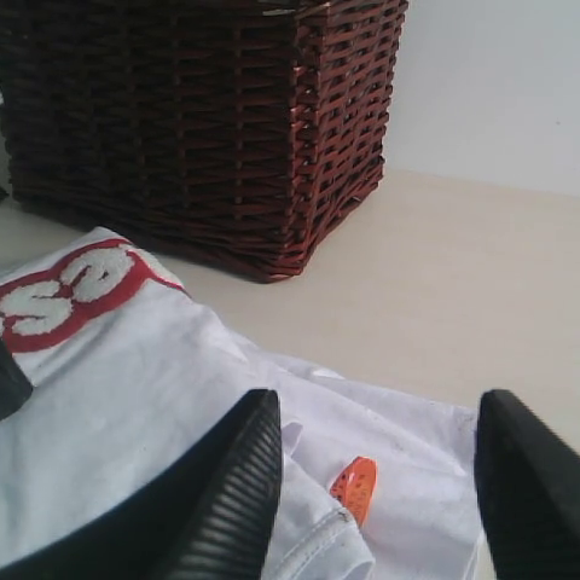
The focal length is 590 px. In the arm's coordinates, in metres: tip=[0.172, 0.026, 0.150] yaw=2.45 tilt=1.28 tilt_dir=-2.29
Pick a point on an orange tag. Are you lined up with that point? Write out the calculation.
Orange tag: at (352, 486)
Going straight down, the gripper lands: below the picture
Offset right in the picture ≈ 0.004 m
Offset up in the picture ≈ 0.097 m
Picture right, in the arm's axes = (cos(yaw), sin(yaw)) = (cos(2.45), sin(2.45)) = (-0.770, 0.638)
Picture up, in the arm's axes = (-sin(yaw), cos(yaw)) = (-0.638, -0.770)
Move = offset right × picture right + offset up × picture up = 0.004 × (-0.770, 0.638) + 0.097 × (-0.638, -0.770) = (-0.065, -0.072) m
Target = tip + move = (0.172, 0.026) + (-0.065, -0.072) = (0.107, -0.046) m
Distance to move = √((-0.065)² + (-0.072)²) = 0.097 m
Lined up (within 0.02 m)? 0.097 ≥ 0.02, so no
